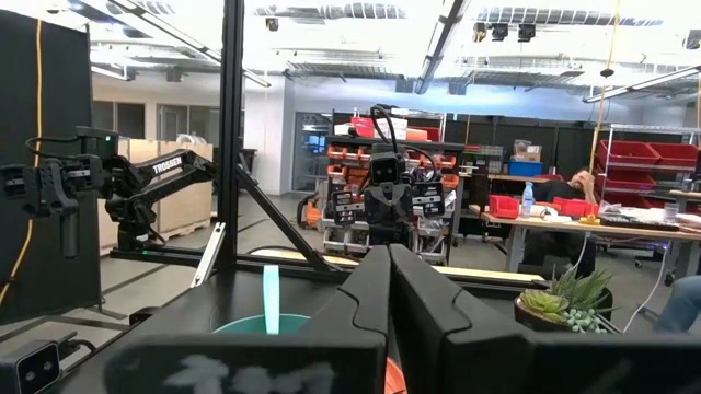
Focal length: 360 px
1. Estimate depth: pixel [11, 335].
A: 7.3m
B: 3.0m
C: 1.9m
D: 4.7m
C
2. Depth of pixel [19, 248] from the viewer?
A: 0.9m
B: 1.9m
B
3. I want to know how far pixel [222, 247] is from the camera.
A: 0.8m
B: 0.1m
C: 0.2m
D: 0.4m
A
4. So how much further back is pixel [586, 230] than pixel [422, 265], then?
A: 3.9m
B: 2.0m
B
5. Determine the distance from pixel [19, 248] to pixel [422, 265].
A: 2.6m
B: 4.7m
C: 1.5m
A
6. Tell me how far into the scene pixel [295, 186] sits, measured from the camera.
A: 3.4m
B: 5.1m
B
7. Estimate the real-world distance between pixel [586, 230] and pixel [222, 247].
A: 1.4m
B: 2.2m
B
